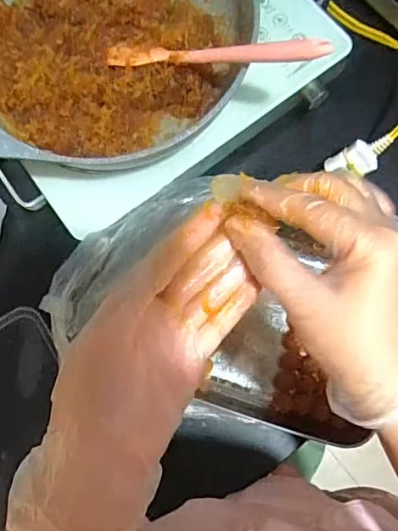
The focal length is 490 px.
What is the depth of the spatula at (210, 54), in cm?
44.4
